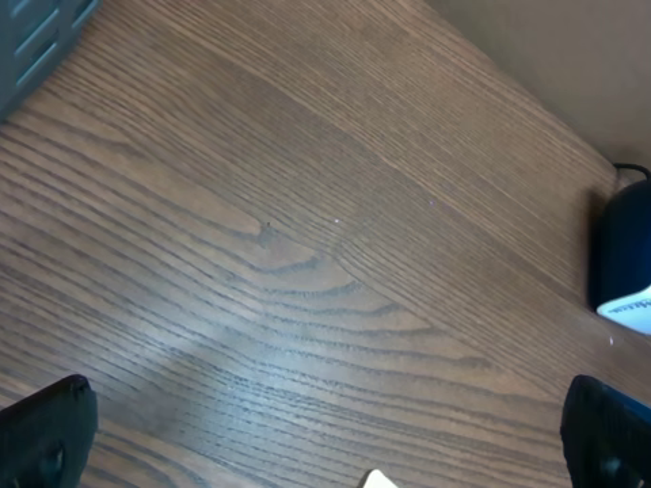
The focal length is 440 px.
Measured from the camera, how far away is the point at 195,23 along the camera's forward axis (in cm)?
26.9

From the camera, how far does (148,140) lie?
0.779 feet

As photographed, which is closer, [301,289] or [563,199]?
[301,289]

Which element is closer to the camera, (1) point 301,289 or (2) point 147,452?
(2) point 147,452

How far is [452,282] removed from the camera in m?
0.311

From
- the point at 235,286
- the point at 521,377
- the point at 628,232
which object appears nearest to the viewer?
the point at 235,286

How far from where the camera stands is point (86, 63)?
0.232 metres

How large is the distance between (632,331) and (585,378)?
0.383m

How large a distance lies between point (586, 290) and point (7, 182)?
0.417 meters

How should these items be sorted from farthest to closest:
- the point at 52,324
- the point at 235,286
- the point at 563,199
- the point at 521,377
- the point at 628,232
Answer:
the point at 563,199 > the point at 628,232 > the point at 521,377 > the point at 235,286 > the point at 52,324

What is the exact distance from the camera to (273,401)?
233 millimetres

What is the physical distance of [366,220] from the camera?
0.291 metres

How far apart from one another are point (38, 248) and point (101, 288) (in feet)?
0.107

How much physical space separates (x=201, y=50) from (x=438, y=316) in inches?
8.95

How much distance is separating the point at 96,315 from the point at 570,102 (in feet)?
1.399

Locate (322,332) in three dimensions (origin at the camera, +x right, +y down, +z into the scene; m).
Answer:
(-0.002, 0.052, 0.256)

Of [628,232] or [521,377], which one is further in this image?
[628,232]

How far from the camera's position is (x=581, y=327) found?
36.4cm

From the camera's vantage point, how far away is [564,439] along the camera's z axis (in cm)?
9.3

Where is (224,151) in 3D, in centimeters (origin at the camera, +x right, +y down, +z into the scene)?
(-5.9, -5.4, 25.6)

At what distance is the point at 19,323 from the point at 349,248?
0.579ft

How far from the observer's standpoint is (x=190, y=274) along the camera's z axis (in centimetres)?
23.0

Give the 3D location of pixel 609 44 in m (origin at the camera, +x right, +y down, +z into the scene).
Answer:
(0.230, -0.162, 0.355)
